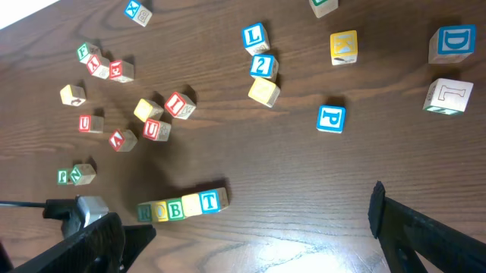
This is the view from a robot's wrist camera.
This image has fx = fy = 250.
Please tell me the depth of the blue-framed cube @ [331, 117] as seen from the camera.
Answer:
0.297 m
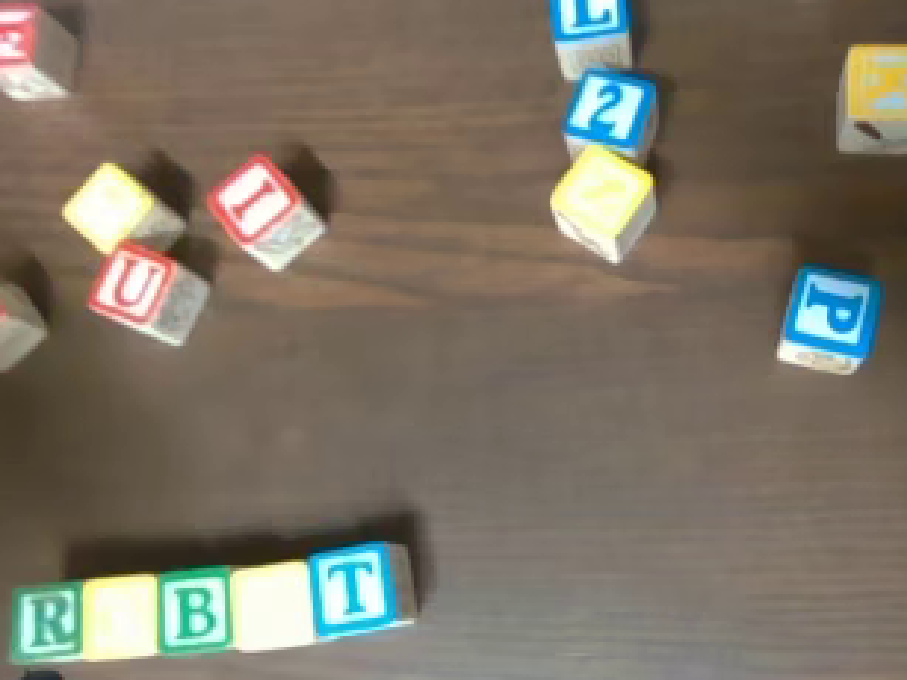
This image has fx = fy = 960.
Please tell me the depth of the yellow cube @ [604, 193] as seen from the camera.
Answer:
0.365 m
